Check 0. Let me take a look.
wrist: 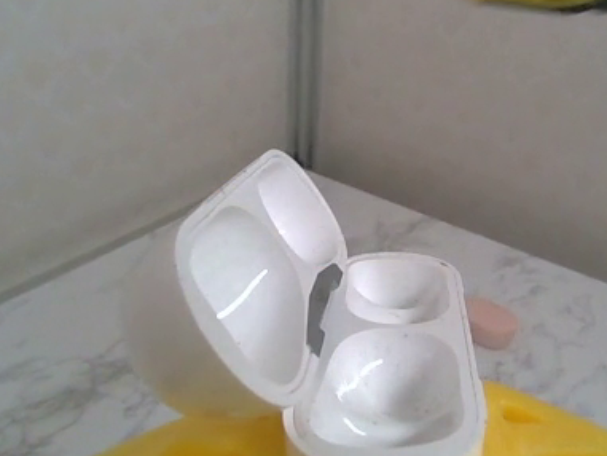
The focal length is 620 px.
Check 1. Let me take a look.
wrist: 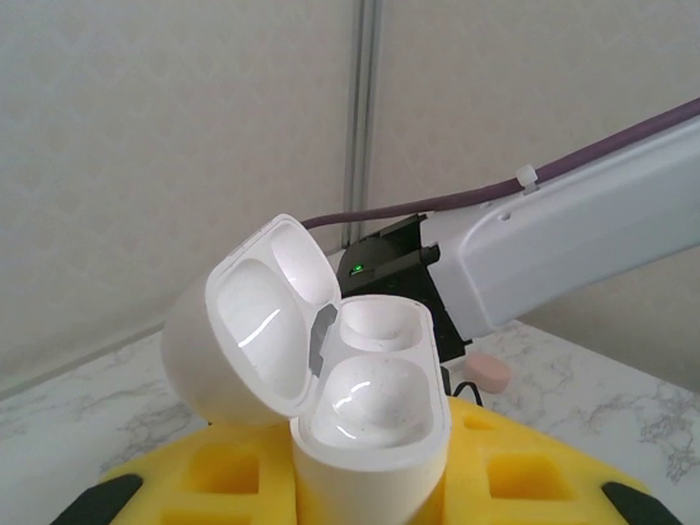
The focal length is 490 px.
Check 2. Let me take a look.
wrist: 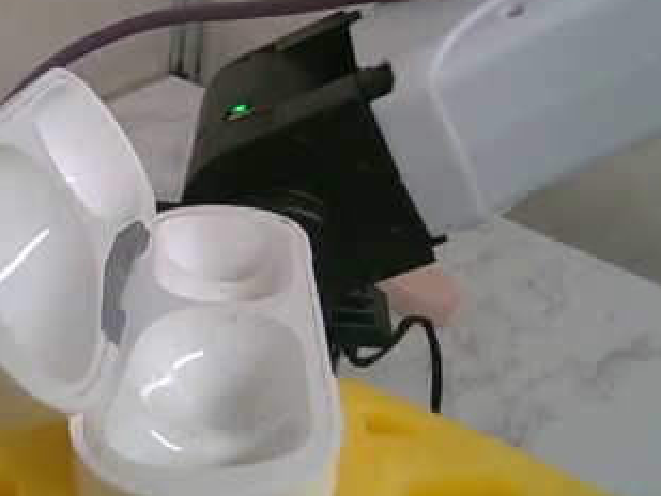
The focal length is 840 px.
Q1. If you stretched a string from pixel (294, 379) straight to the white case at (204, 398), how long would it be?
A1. 0.8 cm

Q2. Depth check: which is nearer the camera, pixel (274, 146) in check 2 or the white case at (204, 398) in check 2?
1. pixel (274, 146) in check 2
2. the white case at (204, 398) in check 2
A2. 2. the white case at (204, 398) in check 2

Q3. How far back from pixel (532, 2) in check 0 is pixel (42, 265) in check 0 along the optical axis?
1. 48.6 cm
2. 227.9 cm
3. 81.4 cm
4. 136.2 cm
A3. 1. 48.6 cm

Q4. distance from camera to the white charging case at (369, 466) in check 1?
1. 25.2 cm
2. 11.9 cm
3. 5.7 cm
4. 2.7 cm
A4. 3. 5.7 cm

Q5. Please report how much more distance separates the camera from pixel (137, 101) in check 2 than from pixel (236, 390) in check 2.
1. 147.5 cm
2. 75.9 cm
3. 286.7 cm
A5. 2. 75.9 cm

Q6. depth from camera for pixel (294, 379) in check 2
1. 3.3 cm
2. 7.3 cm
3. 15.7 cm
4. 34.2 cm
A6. 2. 7.3 cm

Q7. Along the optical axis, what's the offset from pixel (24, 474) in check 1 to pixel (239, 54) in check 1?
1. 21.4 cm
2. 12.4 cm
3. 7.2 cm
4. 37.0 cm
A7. 1. 21.4 cm

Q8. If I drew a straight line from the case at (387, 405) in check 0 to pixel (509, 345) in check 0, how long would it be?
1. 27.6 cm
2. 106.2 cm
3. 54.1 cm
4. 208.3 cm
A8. 3. 54.1 cm

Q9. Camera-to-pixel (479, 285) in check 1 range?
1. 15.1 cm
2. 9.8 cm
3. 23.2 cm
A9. 3. 23.2 cm

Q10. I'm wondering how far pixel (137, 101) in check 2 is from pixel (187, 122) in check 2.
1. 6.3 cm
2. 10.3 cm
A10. 1. 6.3 cm

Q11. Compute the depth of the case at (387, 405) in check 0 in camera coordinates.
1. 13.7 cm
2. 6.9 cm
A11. 2. 6.9 cm

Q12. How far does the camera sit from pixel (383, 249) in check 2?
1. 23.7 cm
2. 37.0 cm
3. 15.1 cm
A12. 1. 23.7 cm

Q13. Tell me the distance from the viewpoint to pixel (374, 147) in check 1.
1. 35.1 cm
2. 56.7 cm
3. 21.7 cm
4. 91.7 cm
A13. 4. 91.7 cm

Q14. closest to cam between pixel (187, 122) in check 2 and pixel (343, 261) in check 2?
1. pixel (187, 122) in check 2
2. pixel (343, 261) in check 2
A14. 2. pixel (343, 261) in check 2

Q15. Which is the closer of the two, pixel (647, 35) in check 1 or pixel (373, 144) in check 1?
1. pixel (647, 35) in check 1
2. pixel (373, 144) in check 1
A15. 1. pixel (647, 35) in check 1

